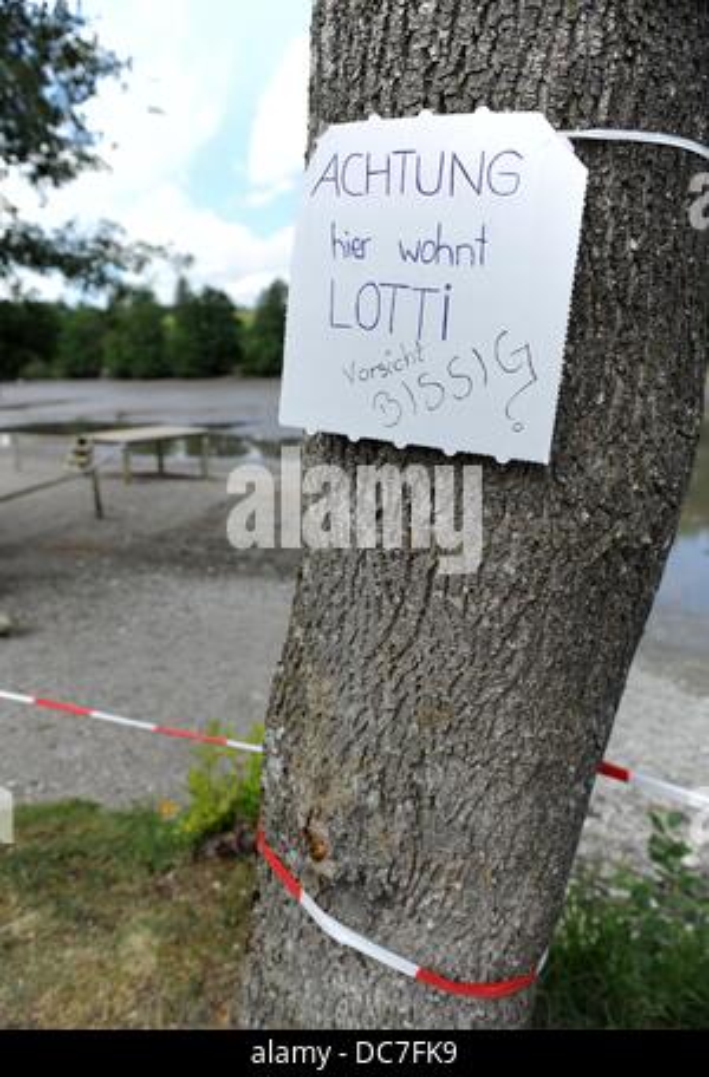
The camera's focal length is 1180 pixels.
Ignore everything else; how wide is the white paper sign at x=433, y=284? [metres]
0.285

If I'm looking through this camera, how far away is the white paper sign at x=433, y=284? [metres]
0.974

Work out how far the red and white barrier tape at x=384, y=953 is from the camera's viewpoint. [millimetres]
1164

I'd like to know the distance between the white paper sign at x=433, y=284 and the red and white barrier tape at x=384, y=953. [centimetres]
64.9

